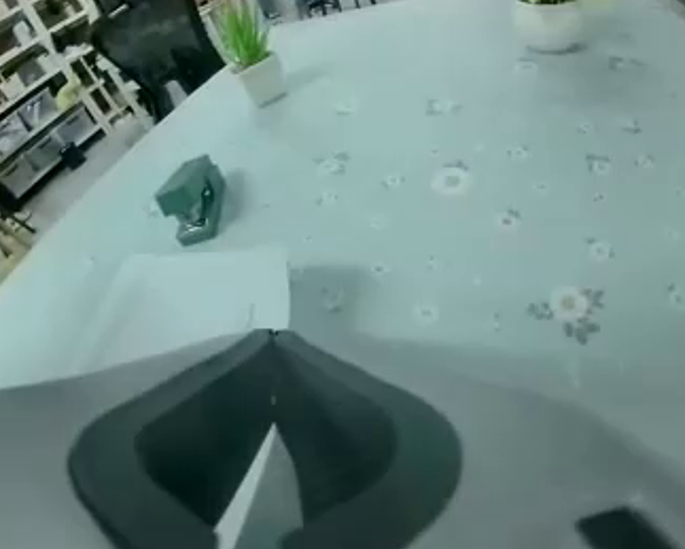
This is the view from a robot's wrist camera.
Q: Point (187,20) vs point (425,308), which is nearer the lens?
A: Point (425,308), by the look of it.
Q: Which is closer to the camera if you compare point (319,342) and point (26,202)?
A: Point (319,342).
Q: please estimate depth for point (73,162)
A: Approximately 100.3 in.
Q: Please tell me whether point (134,206) or point (177,15) is farther from the camera.
A: Farther: point (177,15)
Q: I'd like to know the distance between point (187,20) and point (134,206).
A: Best guess: 43.7 in.
